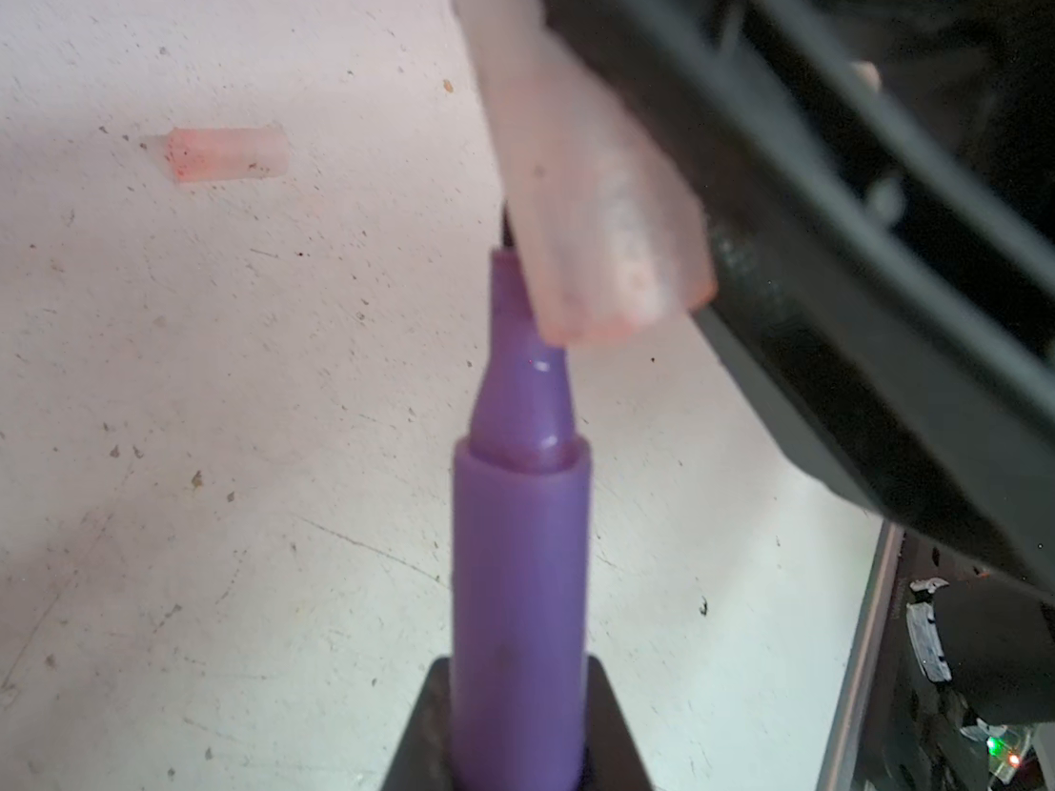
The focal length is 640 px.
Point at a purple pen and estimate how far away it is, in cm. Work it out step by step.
Pixel: (542, 648)
Opposite edges: (453, 582), (585, 584)
Span in the image = √((585 − 453)² + (584 − 582)²) = 132 px
Actual span ≈ 1.3 cm
Depth = focal length × actual span ÷ span in the image = 640 × 1.3 ÷ 132 = 6.3 cm
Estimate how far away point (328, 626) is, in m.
0.173
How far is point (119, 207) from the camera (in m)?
0.191
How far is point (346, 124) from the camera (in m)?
0.264
